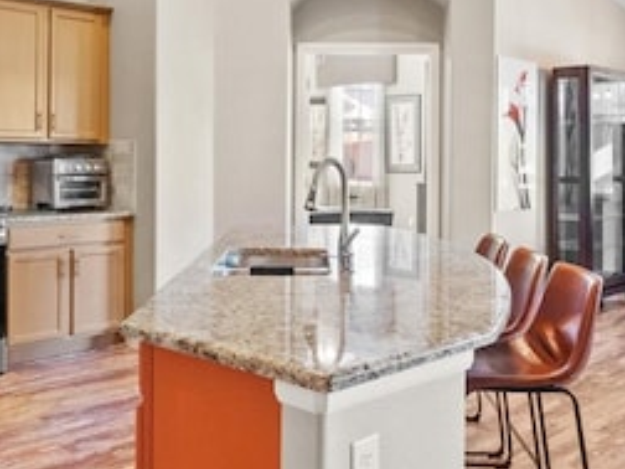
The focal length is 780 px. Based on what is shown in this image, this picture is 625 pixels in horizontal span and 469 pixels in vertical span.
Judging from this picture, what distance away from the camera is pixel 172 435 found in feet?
5.98

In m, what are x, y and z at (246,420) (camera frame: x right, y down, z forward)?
(-0.13, 0.36, 1.60)

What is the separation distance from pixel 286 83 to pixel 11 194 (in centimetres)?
195

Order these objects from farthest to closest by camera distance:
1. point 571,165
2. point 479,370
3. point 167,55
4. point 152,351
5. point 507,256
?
point 571,165, point 167,55, point 507,256, point 479,370, point 152,351

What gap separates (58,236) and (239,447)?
340cm

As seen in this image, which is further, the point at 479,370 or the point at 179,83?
the point at 179,83

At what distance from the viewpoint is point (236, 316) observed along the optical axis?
5.96 feet

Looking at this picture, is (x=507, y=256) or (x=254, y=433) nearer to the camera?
(x=254, y=433)

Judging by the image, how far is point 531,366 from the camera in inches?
93.6

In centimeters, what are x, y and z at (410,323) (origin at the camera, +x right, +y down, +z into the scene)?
(22, 19, 176)

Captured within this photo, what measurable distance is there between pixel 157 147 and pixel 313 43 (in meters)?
1.45

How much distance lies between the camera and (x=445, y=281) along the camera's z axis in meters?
2.28

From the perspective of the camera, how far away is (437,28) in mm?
5443

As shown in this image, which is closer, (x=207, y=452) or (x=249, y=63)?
(x=207, y=452)

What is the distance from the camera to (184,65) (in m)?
4.88

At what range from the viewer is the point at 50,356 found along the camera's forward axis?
4.85m

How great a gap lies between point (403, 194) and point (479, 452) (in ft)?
9.93

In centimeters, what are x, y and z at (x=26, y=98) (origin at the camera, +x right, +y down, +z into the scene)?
(-178, -85, 478)

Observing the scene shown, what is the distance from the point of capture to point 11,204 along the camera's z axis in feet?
16.7

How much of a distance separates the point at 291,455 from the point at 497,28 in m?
5.26

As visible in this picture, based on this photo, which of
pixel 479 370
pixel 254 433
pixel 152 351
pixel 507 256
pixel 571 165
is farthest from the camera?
pixel 571 165

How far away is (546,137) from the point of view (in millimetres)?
6631

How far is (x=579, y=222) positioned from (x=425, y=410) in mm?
5338
